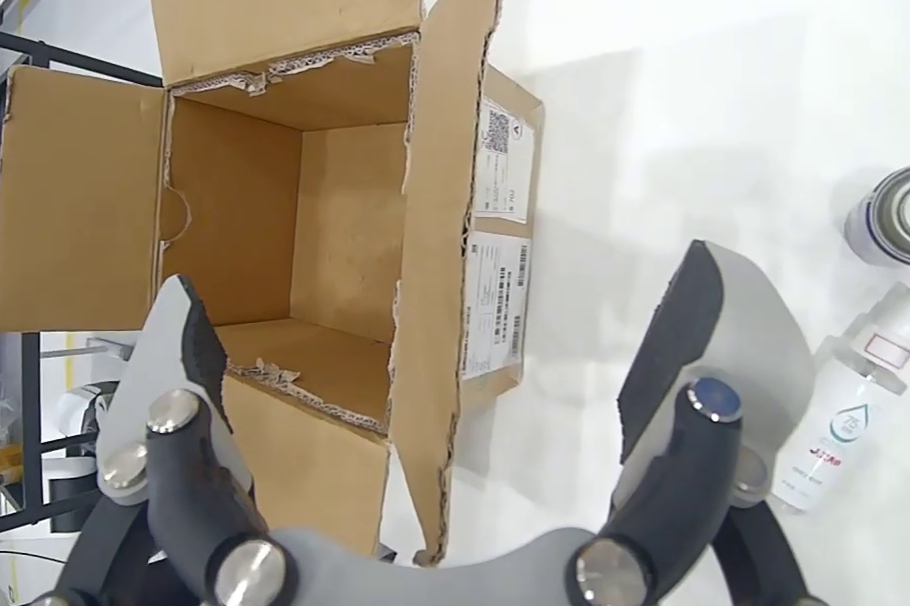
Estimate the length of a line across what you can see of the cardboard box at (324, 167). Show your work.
Actual size ~ 43.1 cm
Endpoints: (2, 141), (532, 185)
Apparent size = sqrt((532 - 2)**2 + (185 - 141)**2) = 532 px
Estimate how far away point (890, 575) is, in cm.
25.6
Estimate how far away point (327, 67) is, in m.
0.331
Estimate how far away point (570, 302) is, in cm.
37.8
